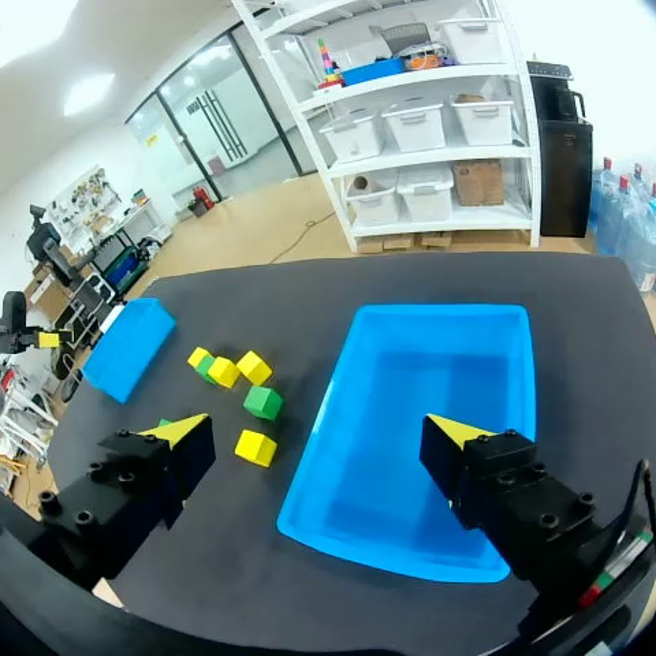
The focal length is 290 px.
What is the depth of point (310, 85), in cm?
178.3
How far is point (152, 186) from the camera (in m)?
3.814
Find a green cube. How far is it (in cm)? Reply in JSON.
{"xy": [261, 402], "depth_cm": 31.8}
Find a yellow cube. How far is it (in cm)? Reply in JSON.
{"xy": [256, 447], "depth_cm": 27.7}
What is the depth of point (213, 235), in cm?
299.2
